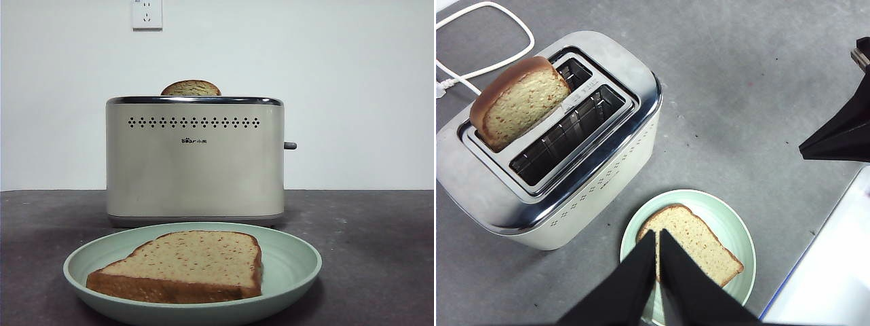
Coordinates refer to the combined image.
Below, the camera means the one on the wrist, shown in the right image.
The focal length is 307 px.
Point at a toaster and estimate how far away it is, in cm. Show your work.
Pixel: (605, 176)
Edge pixels: (470, 217), (638, 59)
Apparent size = √((638 - 470)² + (217 - 59)²) = 231 px
Physical size ≈ 25.0 cm
Depth = focal length × physical size / apparent size = 307 × 25.0 / 231 = 33.2 cm
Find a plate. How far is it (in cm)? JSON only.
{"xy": [734, 217], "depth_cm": 45.9}
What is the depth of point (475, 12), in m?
0.606
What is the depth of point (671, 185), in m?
0.518
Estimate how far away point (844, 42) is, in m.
0.675
